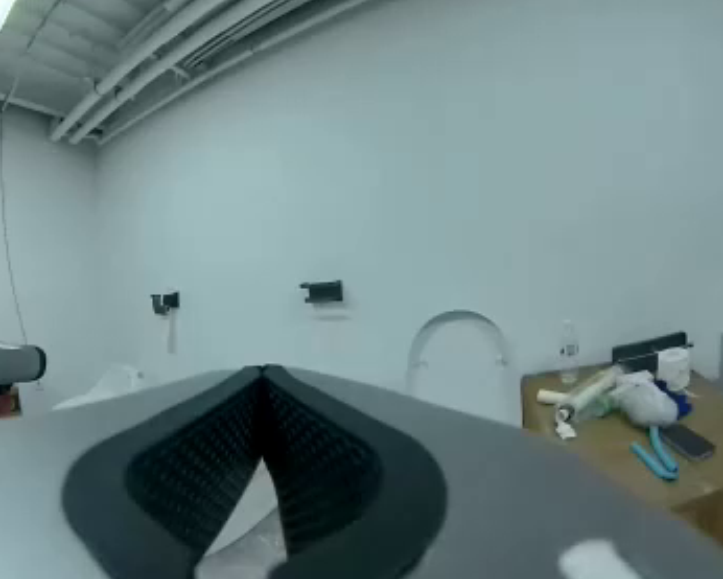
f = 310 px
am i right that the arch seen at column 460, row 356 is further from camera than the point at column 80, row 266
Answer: nope
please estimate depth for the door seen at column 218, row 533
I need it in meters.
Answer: I can't find the door in this picture.
